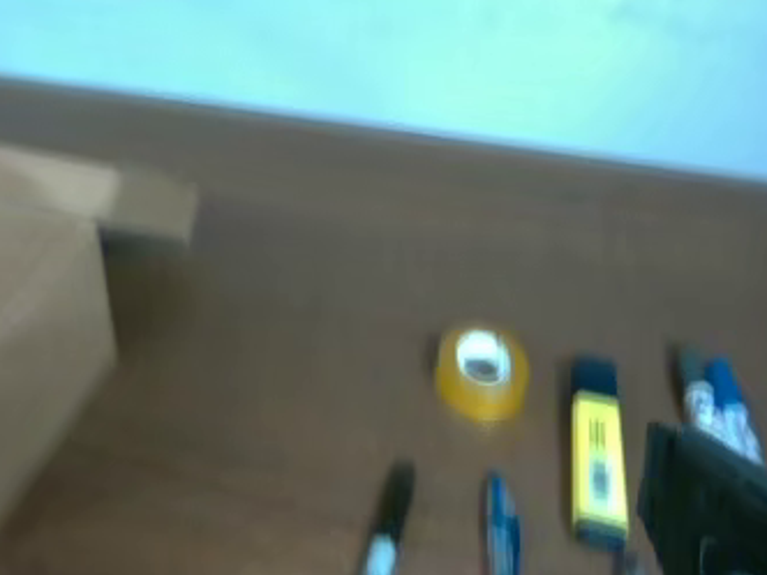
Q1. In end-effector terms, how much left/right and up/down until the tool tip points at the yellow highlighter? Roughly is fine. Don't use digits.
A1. right by sixteen centimetres and down by twenty-three centimetres

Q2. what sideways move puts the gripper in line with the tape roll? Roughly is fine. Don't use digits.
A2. right by twelve centimetres

